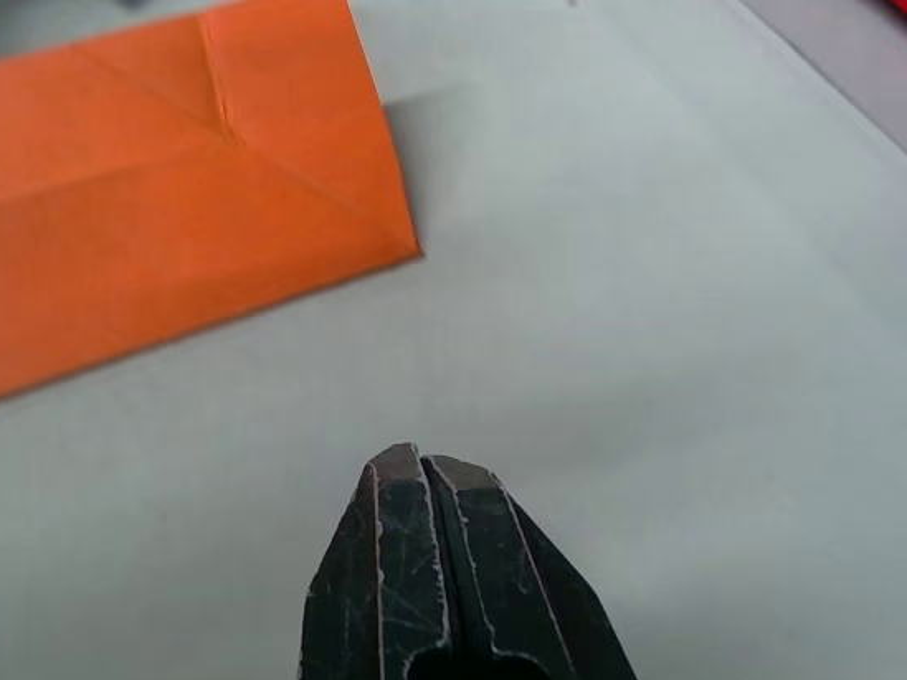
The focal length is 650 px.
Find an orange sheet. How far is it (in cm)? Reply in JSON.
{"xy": [68, 207], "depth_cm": 14.9}
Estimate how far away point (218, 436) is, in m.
0.151
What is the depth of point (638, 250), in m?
0.177
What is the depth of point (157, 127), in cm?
15.5
